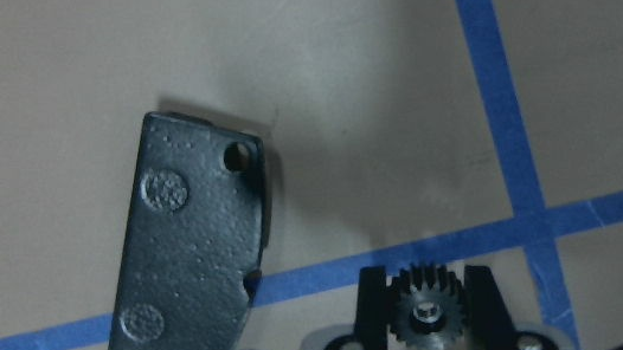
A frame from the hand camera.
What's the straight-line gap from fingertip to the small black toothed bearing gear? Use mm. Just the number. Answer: 17
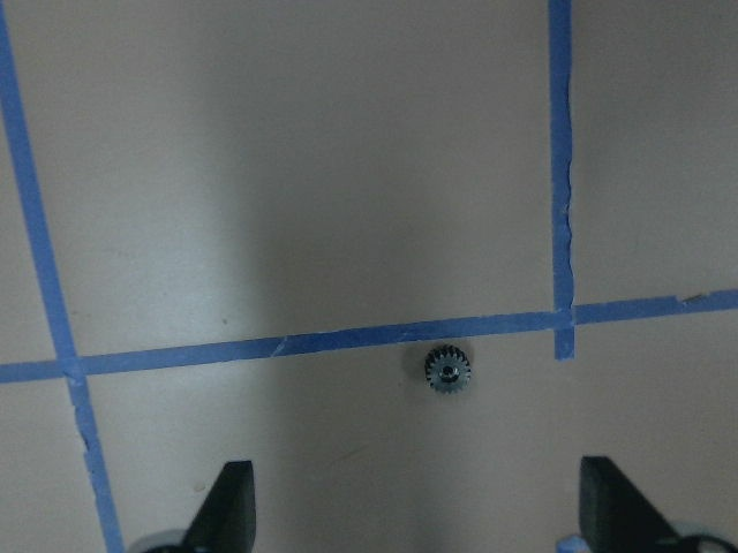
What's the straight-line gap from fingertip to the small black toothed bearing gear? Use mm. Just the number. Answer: 98
